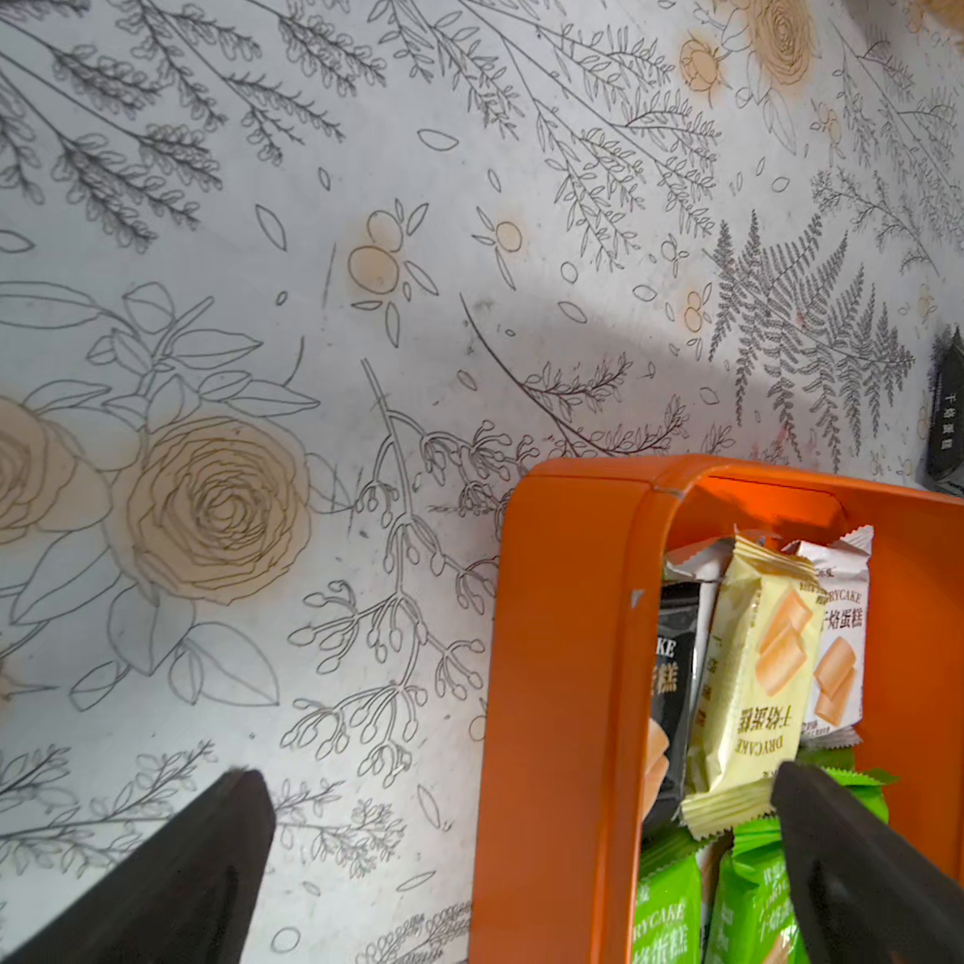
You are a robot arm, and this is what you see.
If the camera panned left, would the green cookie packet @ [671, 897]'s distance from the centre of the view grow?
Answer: yes
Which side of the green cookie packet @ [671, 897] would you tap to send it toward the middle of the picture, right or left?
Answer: right
